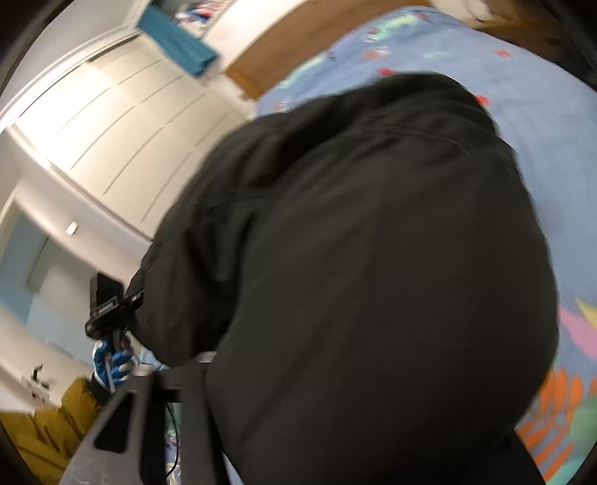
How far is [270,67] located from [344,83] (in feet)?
3.649

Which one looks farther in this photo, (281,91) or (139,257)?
(139,257)

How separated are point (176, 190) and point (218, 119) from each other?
2.526ft

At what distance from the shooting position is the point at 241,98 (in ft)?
5.238

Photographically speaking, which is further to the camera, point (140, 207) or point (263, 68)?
point (263, 68)

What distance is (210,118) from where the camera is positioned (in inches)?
58.15

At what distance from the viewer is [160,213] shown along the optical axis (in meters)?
1.147

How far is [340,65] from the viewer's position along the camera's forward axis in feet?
2.489

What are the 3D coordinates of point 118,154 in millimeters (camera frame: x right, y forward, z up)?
(-1085, 925, 591)

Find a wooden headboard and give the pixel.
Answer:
(269, 52)

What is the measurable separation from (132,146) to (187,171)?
0.436 meters

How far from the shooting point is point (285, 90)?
3.102 ft

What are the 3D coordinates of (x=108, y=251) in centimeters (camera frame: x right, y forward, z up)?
(-125.1, 107.5, 2.2)

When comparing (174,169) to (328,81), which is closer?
(328,81)

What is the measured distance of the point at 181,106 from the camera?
50.26 inches

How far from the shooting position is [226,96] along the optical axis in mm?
1580

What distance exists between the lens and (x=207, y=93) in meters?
1.467

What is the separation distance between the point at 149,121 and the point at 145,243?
837 mm
